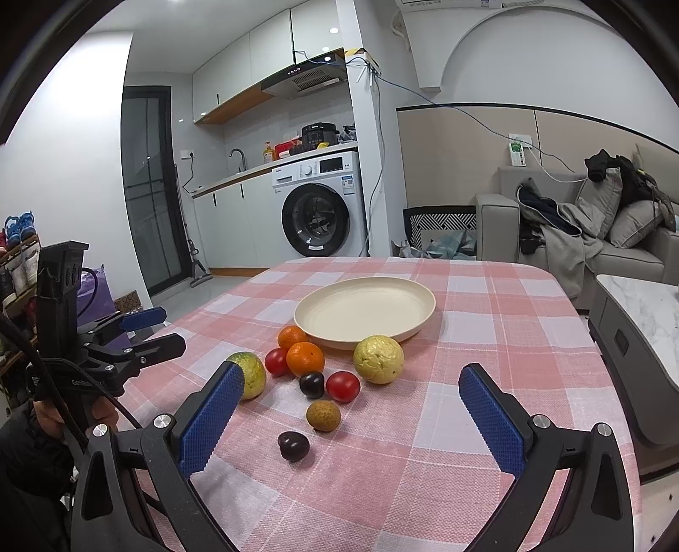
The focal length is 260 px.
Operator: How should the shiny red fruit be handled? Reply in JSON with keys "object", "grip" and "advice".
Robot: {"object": "shiny red fruit", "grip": "gentle", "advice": "Close the padded jaws slowly around its sides and avoid squeezing, as it may bruise or roll away."}
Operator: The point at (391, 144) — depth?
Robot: Around 145.3cm.
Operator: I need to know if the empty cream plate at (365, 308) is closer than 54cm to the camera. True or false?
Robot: True.
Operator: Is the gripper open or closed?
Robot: The gripper in the foreground is open.
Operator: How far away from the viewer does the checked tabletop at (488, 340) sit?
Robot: Around 27.7cm.
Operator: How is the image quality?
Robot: The image is bright and mostly clear, with wide-angle distortion and dark curved edges at the corners.
